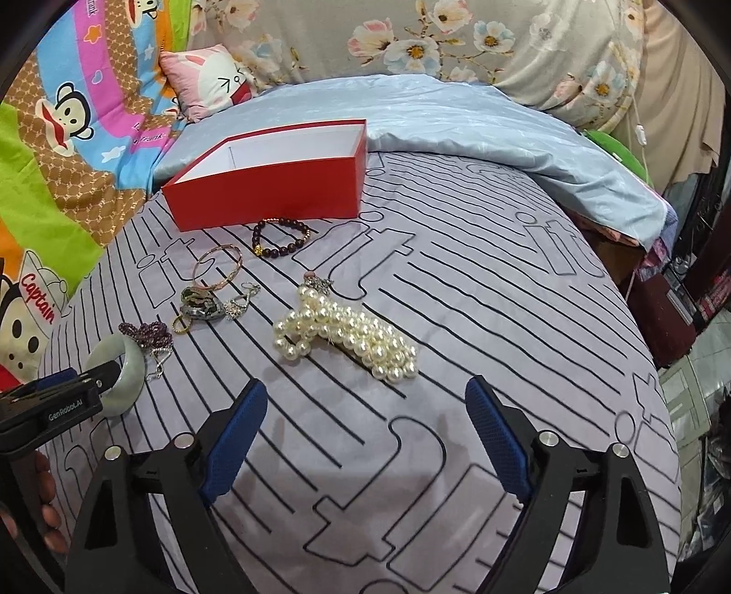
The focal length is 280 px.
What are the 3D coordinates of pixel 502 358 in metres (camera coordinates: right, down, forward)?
(0.090, 0.034, 0.171)

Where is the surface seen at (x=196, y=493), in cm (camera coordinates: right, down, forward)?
(-4.1, 4.5, 4.8)

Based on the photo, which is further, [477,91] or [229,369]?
[477,91]

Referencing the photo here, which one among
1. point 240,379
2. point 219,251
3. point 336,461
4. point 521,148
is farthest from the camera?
point 521,148

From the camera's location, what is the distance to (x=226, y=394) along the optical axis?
0.162 meters

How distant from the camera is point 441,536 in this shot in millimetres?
105

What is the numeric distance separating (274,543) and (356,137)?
46.0 cm

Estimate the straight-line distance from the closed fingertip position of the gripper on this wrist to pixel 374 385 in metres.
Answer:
0.038

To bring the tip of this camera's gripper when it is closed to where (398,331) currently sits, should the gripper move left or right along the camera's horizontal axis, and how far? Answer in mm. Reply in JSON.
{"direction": "right", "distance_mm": 20}

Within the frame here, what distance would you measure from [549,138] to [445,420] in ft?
2.288

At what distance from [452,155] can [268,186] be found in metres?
0.308

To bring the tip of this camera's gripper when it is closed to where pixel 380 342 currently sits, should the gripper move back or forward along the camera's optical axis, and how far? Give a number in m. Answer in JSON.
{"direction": "forward", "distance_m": 0.033}

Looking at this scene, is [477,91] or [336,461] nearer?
[336,461]

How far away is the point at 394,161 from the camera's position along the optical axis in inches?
14.77

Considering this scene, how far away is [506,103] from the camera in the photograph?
0.764 meters

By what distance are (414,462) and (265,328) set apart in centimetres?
13.5

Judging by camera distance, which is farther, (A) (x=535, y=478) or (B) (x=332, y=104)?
(B) (x=332, y=104)

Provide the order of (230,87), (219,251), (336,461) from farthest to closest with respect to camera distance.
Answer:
(230,87) → (219,251) → (336,461)

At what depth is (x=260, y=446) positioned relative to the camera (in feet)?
0.463

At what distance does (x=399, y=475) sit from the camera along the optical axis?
0.425 ft

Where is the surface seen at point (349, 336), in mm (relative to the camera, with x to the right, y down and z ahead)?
(-10, 17, 165)

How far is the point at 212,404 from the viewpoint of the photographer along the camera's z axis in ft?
0.516

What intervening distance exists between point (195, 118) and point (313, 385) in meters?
1.026

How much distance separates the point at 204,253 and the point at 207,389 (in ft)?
0.513

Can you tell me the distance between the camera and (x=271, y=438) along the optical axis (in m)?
0.145

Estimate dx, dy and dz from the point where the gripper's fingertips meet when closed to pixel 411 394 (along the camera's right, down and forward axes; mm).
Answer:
(25, 15, 32)

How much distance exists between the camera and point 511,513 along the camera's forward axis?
107 mm
